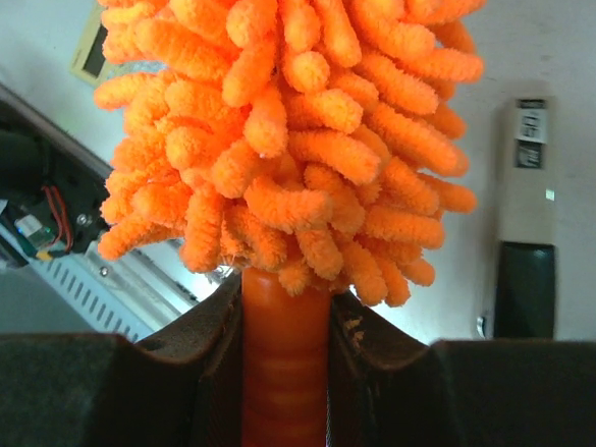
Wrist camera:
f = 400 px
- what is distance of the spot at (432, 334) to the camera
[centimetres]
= 26.1
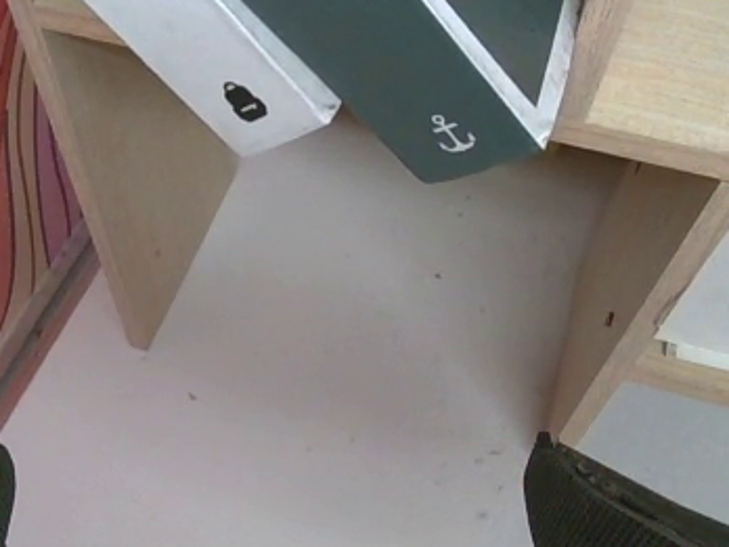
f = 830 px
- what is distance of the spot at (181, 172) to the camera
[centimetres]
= 47.3
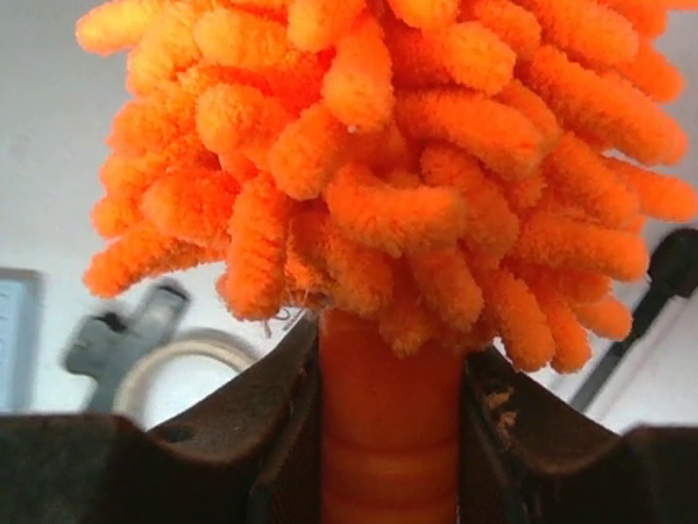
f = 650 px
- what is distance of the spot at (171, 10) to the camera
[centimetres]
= 8.9
